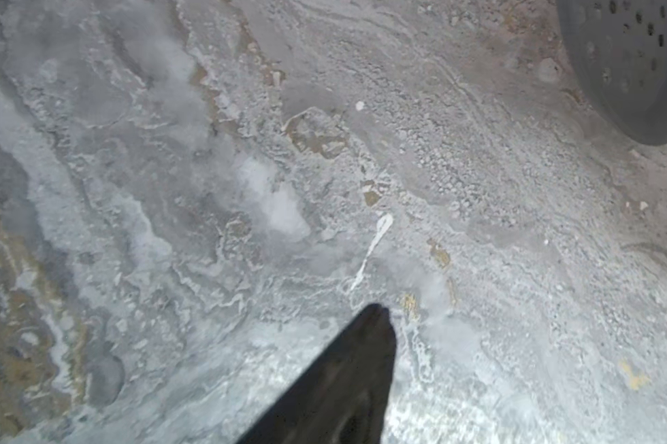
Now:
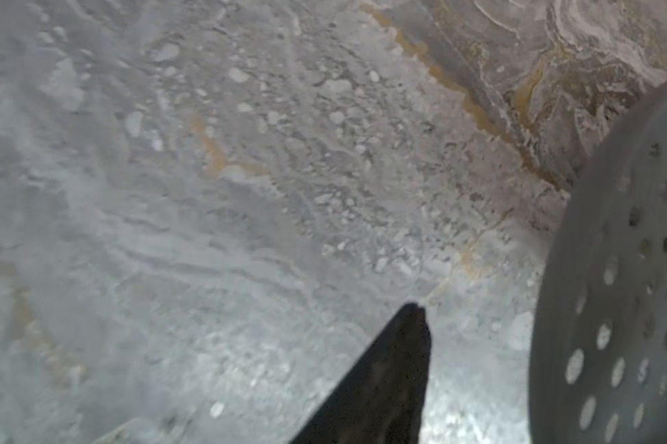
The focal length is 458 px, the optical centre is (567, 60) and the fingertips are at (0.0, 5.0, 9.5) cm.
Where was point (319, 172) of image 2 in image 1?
out of view
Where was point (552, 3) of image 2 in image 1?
out of view
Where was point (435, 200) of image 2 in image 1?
out of view
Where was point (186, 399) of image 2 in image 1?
[341, 97]
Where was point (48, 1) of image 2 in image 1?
out of view
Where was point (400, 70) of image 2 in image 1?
out of view
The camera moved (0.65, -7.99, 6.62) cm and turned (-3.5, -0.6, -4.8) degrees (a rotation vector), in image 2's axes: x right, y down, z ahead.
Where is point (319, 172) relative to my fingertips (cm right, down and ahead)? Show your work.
Match in image 1: out of view, so can't triangulate
Depth by eye ≈ 11.6 cm
Right of the camera ≈ -6.3 cm
Down from the camera ≈ 2.6 cm
From the fingertips = (right, down, depth) - fingertips = (-6.3, 2.6, 11.6) - (0.0, 5.0, 9.5) = (-6.3, -2.4, 2.1) cm
Between the fingers? no
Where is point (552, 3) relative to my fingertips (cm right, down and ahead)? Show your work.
Match in image 1: out of view, so can't triangulate
Depth by eye ≈ 13.1 cm
Right of the camera = (x - centre x) × depth / focal length = (552 - 567) × 13.1 / 458 = -0.4 cm
Down from the camera = (y - centre y) × depth / focal length = (3 - 60) × 13.1 / 458 = -1.6 cm
From the fingertips = (right, down, depth) - fingertips = (-0.4, -1.6, 13.1) - (0.0, 5.0, 9.5) = (-0.4, -6.6, 3.6) cm
Between the fingers? no
